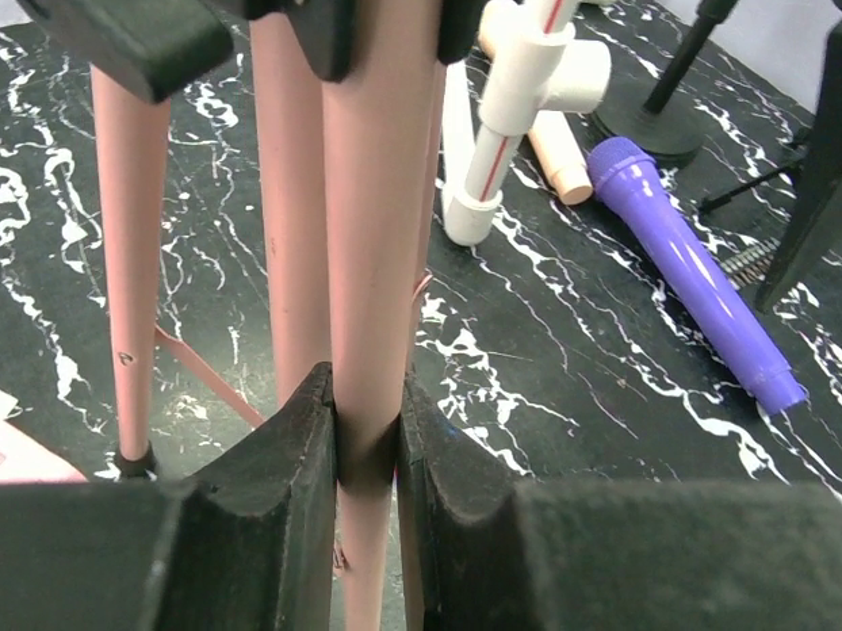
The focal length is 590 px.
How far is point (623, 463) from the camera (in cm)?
35.9
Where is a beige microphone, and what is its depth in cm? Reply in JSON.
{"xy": [552, 137], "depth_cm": 47.9}
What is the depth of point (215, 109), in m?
0.49
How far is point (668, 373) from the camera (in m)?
0.40
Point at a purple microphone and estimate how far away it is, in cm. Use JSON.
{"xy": [624, 171], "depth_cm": 44.3}
